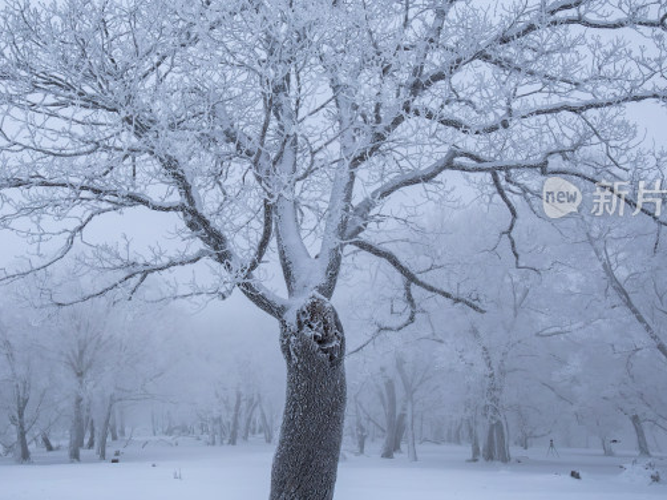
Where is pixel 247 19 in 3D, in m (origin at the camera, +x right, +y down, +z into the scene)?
(-0.89, -2.40, 6.01)

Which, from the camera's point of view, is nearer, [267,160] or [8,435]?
[267,160]

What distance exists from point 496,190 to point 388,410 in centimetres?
2886

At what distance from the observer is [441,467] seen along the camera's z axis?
26793 mm

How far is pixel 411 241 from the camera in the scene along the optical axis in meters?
7.34

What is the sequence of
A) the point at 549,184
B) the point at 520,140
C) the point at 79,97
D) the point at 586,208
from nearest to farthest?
the point at 79,97 → the point at 520,140 → the point at 549,184 → the point at 586,208

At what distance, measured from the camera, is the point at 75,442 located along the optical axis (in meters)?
31.0

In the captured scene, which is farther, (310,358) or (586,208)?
(586,208)

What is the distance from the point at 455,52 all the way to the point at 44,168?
479 cm

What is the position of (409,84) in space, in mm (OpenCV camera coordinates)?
(889, -1929, 6858)

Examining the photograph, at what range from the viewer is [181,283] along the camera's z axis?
23.3 ft

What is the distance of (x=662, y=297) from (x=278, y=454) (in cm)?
2339

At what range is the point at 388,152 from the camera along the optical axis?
7.00 metres

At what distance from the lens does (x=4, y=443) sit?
35219 mm

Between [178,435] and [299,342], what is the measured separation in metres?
61.1

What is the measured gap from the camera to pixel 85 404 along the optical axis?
3147cm

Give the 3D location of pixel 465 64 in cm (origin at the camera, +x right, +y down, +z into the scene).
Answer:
(154, -216, 685)

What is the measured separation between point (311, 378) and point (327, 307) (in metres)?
0.76

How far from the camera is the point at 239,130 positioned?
268 inches

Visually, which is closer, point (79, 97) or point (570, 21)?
point (79, 97)

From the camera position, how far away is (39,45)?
595cm

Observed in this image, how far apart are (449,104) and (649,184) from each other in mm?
2701

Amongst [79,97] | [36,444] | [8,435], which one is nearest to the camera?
[79,97]
